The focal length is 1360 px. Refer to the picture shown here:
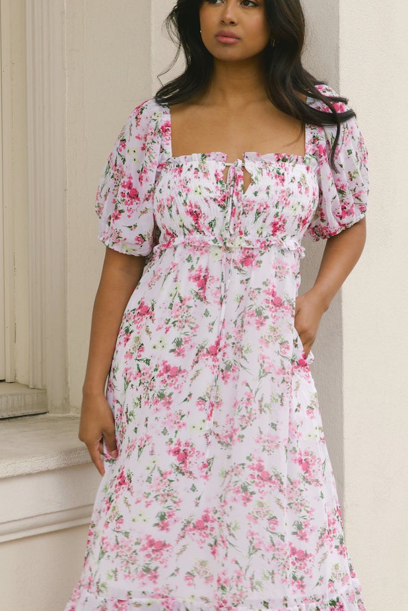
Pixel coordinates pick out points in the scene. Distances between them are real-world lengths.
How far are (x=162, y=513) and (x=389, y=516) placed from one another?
701mm

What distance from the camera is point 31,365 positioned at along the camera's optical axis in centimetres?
329

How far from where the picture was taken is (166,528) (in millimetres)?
2722

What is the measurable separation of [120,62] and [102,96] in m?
0.09

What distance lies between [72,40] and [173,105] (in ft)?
1.68

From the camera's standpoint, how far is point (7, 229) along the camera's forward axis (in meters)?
3.28

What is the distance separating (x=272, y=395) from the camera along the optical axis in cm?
270

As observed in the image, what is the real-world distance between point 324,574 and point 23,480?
0.65 meters

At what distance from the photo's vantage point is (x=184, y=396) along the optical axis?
2.75 metres

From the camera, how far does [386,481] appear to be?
318 centimetres

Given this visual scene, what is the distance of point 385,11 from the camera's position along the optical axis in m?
3.13

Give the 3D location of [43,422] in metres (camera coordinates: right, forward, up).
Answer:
(-0.37, 3.17, -0.27)

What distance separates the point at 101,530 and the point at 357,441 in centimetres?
66

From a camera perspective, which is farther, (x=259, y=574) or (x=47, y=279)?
(x=47, y=279)

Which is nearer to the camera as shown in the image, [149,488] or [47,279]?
[149,488]

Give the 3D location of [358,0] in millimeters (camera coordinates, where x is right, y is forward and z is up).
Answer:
(346, 3043, 686)

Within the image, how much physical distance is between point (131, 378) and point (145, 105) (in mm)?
576

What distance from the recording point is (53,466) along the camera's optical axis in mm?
2885

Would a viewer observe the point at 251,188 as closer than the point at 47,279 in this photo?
Yes

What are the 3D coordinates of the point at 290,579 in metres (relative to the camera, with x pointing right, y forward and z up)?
(0.17, 2.66, -0.53)

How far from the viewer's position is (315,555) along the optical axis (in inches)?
106
